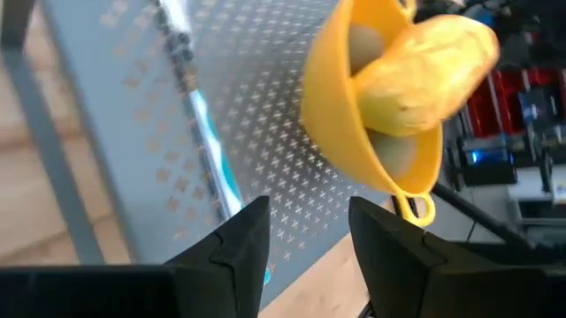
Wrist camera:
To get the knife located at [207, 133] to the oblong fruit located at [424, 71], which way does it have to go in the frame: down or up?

Up

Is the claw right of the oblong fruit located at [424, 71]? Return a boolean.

False

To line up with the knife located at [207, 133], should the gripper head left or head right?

Left

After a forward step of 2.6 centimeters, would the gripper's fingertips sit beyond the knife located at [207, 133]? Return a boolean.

False

